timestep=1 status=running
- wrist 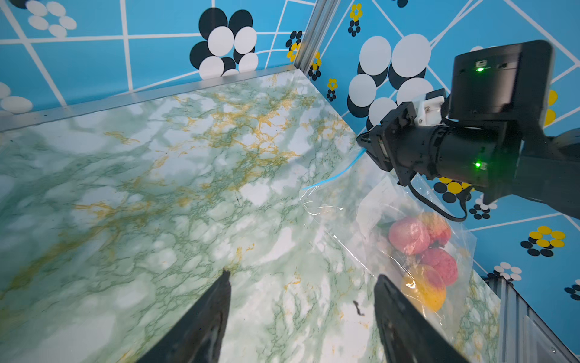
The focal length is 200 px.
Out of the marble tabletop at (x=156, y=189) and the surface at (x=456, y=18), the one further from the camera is the surface at (x=456, y=18).
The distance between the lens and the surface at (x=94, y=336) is 19.3 cm.
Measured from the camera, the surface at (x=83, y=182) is 24.5 cm away.
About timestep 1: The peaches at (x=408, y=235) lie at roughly 37.3 cm from the camera.
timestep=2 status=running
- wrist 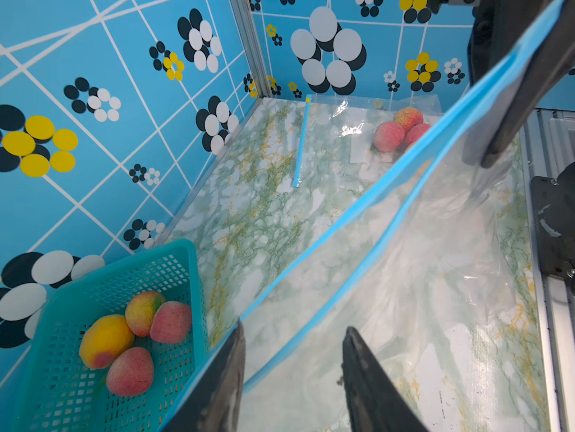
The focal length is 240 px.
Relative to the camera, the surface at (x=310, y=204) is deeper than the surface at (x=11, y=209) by 19.7 cm.
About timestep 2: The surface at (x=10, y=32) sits 30.8 cm from the camera.
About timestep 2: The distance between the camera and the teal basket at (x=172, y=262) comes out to 46.1 cm.
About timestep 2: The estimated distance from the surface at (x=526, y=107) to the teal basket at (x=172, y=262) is 49.6 cm.
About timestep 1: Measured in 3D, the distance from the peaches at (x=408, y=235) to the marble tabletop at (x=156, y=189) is 41.5 cm.
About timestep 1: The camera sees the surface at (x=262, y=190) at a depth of 33.8 cm.
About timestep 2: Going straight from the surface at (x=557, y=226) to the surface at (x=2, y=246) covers 88.0 cm.
